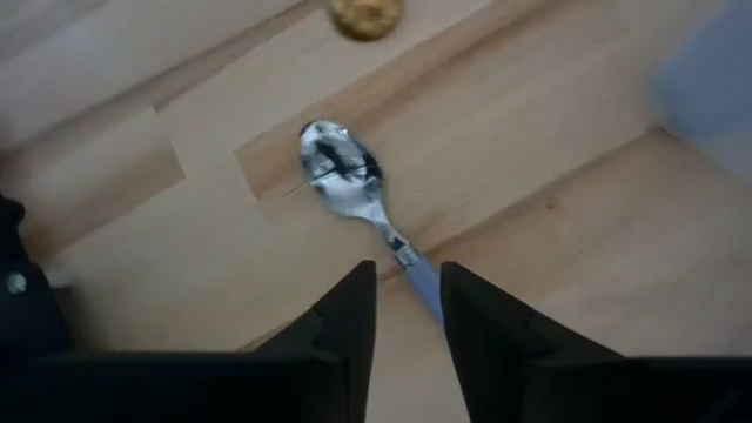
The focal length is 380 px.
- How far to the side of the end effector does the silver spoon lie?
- Left: 27 mm.
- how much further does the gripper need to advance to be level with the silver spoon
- Approx. 84 mm.
